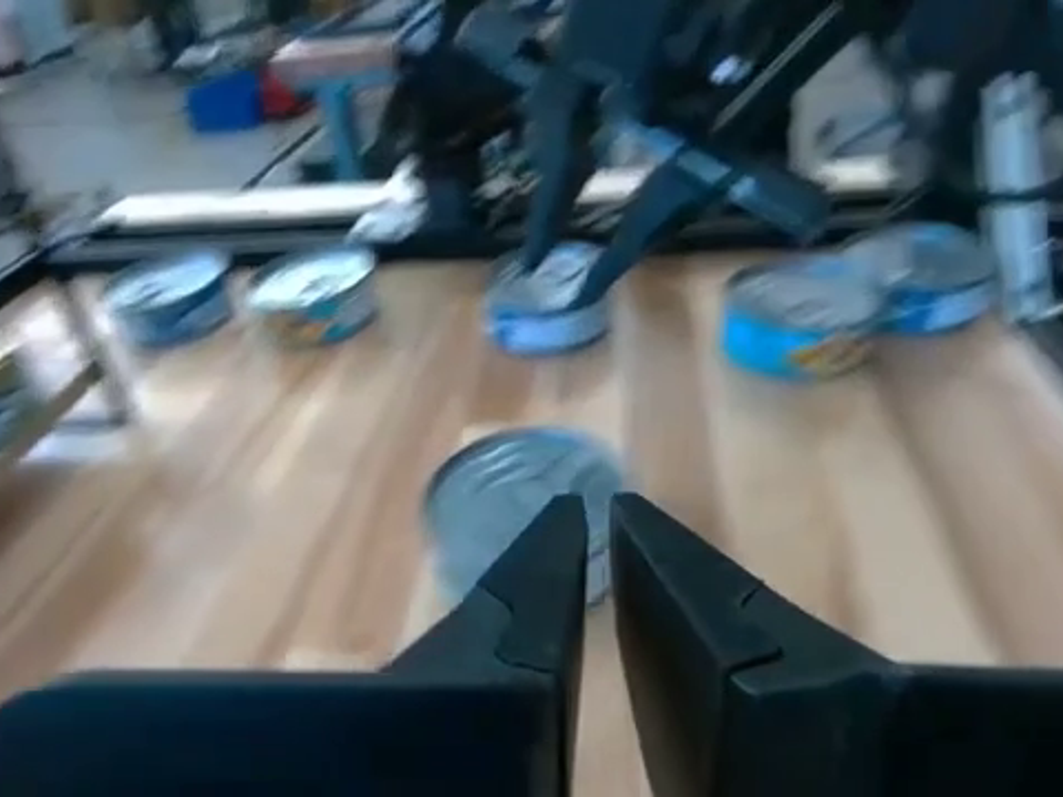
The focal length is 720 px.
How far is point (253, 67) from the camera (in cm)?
413.7
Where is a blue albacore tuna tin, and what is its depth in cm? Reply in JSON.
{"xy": [167, 297], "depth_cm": 48.7}
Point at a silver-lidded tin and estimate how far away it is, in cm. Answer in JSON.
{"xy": [537, 328], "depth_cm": 43.2}
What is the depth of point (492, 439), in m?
0.325
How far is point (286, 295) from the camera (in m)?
0.468
